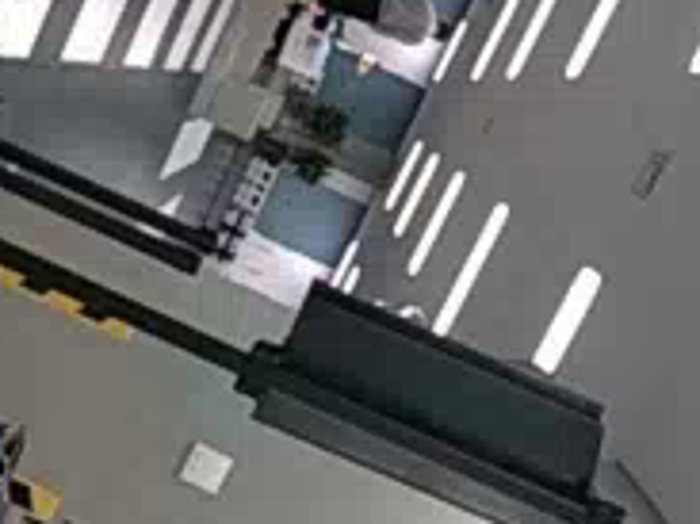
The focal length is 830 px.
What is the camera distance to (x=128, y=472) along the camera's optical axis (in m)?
2.426

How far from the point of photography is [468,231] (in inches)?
278.51

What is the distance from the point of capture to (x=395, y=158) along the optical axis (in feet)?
37.574

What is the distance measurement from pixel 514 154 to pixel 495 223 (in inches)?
29.78

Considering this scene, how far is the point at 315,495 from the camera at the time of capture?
244.9 centimetres

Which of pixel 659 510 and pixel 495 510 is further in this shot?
pixel 659 510

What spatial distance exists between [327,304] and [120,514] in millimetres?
1133

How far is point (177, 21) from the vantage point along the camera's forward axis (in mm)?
4377

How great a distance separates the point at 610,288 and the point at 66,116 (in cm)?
263.5

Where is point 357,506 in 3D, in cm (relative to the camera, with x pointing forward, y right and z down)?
(245.7, 1.9, 70.1)

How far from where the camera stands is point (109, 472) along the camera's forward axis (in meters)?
2.424

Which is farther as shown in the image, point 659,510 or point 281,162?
point 281,162

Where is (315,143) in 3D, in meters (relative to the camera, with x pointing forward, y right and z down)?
(11.252, -0.480, -1.640)

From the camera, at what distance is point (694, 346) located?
3.170 m

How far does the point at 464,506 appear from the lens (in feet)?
5.985

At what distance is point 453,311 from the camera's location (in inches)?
253.44

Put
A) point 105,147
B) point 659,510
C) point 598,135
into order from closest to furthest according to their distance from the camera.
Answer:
point 659,510, point 105,147, point 598,135

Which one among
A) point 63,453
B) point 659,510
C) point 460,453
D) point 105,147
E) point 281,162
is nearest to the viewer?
point 460,453

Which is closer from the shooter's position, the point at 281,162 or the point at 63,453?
the point at 63,453

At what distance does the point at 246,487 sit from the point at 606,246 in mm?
2596

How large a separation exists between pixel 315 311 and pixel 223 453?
87.7 centimetres

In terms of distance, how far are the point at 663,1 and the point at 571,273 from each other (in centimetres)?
185.4

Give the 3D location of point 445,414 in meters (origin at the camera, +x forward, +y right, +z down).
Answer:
(1.742, 0.194, 0.311)
